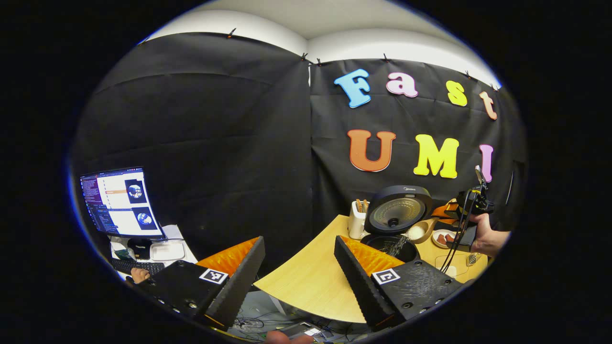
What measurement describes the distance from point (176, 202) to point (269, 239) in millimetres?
641

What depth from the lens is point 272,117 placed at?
796 mm

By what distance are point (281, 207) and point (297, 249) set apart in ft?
1.643

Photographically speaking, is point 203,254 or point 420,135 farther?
point 420,135

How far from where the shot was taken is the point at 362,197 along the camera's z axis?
0.953 metres

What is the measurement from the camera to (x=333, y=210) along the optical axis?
3.580 ft

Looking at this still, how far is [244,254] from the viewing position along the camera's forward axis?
0.100m

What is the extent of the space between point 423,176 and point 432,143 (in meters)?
0.254

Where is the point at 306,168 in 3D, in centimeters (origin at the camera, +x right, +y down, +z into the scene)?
(1.0, -3.5, 105.3)

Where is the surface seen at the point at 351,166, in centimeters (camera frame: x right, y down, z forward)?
(30.8, -4.8, 97.8)

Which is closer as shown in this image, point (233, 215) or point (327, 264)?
point (327, 264)

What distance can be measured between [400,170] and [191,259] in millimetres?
1356

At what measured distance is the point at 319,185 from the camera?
110.8 centimetres

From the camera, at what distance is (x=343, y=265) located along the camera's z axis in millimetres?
110

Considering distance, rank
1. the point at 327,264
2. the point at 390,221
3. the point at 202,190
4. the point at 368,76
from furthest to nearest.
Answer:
the point at 368,76, the point at 202,190, the point at 327,264, the point at 390,221

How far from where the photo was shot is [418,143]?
2.460 ft

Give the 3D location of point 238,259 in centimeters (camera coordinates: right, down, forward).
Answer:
(-5.0, 7.5, 9.1)

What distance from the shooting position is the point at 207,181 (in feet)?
1.942

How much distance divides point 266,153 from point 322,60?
3.258 ft

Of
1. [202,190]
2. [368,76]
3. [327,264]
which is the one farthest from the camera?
[368,76]

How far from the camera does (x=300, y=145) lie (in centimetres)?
98.4

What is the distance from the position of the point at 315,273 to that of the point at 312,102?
1147 mm
